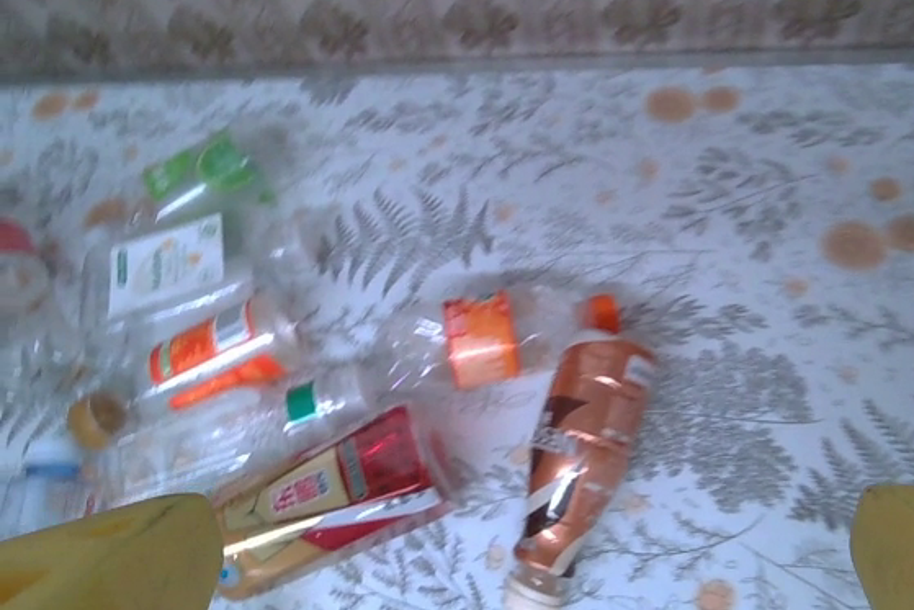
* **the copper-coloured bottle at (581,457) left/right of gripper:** right
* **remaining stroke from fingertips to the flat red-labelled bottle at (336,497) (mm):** 198
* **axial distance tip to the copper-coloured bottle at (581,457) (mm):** 206
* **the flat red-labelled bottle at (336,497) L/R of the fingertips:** left
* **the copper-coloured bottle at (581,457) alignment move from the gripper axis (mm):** right by 30 and down by 167
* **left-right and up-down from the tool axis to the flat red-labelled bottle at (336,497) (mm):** left by 106 and down by 189
